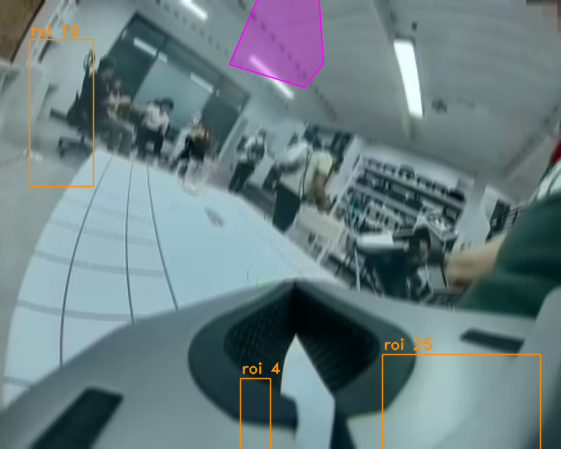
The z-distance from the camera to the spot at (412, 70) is 1.2 m.
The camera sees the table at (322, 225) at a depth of 2.0 m.
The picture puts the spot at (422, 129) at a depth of 2.4 m.
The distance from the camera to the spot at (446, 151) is 2.5 m.
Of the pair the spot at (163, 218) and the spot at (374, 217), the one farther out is the spot at (374, 217).
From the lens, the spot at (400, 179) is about 2.7 m away.
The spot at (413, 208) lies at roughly 2.6 m from the camera.
